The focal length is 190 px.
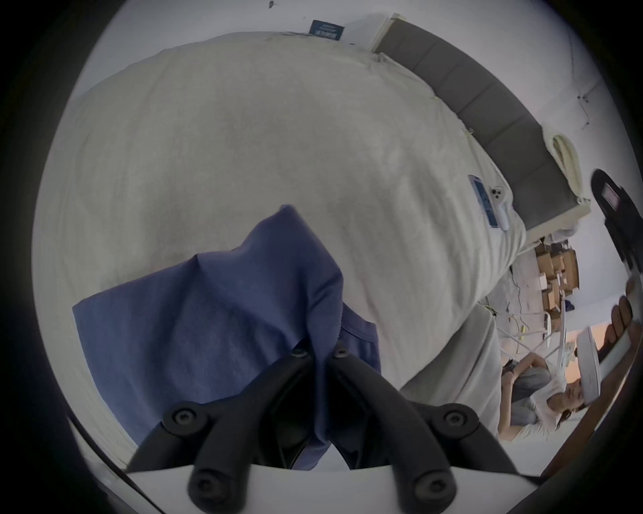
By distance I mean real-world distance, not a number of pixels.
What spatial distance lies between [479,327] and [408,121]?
47.1 centimetres

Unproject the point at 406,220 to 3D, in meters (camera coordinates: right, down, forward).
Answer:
(0.115, -0.051, 0.240)

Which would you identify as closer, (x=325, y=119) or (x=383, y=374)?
(x=383, y=374)

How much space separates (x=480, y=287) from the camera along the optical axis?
0.28 meters

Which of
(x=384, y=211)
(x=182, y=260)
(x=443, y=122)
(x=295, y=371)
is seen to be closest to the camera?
(x=295, y=371)

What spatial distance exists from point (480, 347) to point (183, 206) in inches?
19.81

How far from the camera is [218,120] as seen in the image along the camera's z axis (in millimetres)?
186

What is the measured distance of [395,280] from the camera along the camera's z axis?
208mm

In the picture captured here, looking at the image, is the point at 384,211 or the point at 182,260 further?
the point at 384,211

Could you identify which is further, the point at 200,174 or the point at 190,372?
the point at 200,174

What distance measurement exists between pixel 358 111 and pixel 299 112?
4.89 inches

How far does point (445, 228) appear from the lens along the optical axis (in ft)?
0.88

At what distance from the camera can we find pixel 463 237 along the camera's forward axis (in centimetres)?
28.2

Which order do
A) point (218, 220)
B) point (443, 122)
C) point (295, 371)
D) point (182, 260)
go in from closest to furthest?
point (295, 371) < point (182, 260) < point (218, 220) < point (443, 122)

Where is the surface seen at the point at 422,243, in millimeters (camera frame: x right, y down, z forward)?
(138, -20, 239)

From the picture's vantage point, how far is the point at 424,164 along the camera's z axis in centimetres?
30.0

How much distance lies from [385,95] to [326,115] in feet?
0.84

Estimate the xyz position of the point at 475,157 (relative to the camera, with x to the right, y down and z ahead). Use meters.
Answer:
(0.490, -0.322, 0.421)

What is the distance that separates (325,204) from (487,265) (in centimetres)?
36.5

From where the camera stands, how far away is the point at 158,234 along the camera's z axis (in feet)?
0.44

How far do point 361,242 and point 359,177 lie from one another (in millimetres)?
93

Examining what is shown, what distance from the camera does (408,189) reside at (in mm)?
260

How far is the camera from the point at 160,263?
0.13 metres
